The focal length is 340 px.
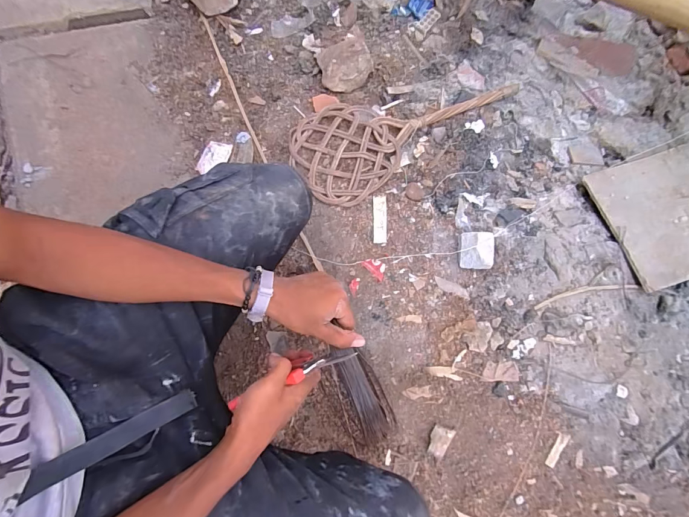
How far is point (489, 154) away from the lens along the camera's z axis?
0.782 metres

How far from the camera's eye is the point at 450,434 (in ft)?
2.065

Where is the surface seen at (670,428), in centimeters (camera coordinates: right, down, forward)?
(60.1, 31.3, 63.1)

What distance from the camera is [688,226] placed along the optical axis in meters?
0.705

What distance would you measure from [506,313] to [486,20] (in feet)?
2.411

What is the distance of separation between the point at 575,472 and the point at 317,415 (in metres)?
0.481

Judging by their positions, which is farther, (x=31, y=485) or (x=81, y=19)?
(x=81, y=19)

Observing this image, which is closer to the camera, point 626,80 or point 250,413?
point 250,413

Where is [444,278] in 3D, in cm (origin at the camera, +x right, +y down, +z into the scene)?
(20.5, 4.2, 70.5)

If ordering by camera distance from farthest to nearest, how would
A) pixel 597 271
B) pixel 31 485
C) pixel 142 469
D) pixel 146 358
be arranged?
pixel 597 271 > pixel 146 358 > pixel 142 469 > pixel 31 485

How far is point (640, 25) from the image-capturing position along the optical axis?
0.828m

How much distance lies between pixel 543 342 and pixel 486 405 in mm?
168

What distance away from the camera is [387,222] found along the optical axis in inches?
28.84

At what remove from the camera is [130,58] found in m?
0.805

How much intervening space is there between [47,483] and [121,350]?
0.421 ft

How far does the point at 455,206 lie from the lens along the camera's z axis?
74.4 cm

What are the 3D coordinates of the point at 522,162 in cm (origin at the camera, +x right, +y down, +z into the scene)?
(40.4, -21.7, 77.7)

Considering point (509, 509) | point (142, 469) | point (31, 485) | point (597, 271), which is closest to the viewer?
point (31, 485)

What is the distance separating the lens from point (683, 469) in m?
0.611

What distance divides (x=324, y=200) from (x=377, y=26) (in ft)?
1.627

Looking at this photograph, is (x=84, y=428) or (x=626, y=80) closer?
(x=84, y=428)

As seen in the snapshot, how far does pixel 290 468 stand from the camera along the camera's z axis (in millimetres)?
416

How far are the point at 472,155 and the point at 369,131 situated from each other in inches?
9.51
